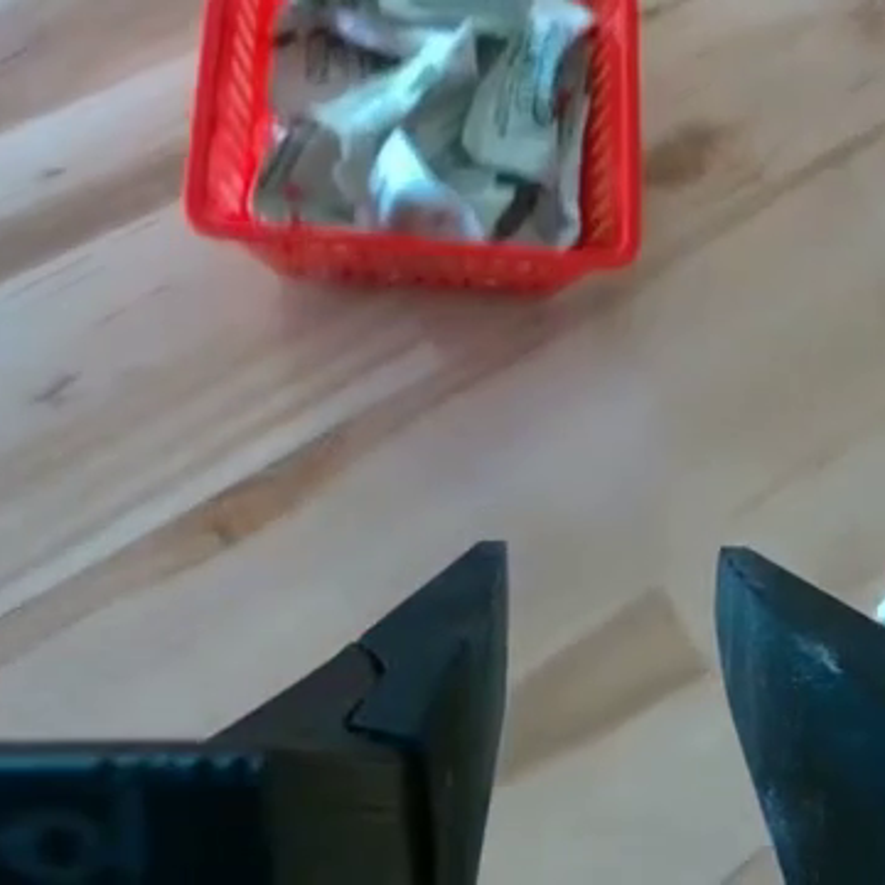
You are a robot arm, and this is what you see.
The bright red low-walled plastic basket near (315,254) stays where it is. Does the packet near (512,121) need to be moved left or right to reach it?
Left
Image-space vertical direction needed to move the bright red low-walled plastic basket near (315,254) onto the packet near (512,121): up or down?
Up
